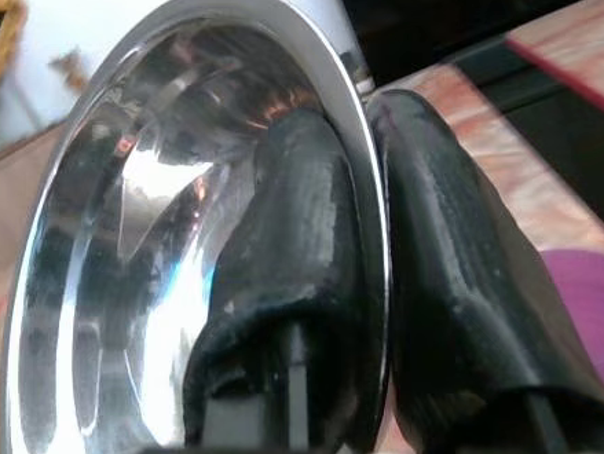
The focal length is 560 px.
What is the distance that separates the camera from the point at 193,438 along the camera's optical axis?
7.3cm

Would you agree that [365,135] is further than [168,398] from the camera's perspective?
No

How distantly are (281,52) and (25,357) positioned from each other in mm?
131

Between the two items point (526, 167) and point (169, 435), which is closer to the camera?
point (169, 435)

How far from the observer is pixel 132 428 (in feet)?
0.551

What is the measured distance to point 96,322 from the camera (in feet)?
0.602

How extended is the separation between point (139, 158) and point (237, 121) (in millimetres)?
44

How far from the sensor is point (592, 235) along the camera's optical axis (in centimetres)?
39.2

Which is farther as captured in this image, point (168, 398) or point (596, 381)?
point (168, 398)

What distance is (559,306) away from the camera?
7.5cm

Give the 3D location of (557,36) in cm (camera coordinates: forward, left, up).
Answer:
(81.7, -38.0, 28.4)

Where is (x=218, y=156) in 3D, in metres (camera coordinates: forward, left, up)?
(0.162, 0.025, 0.021)

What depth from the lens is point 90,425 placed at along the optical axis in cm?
17.0

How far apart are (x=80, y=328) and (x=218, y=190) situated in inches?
2.70

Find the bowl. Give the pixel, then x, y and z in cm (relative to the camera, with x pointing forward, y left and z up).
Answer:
(143,238), at (18.1, 5.3, -0.4)

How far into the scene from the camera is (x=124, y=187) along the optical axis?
0.589ft

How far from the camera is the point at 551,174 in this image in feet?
1.618

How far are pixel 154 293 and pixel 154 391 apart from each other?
0.030m
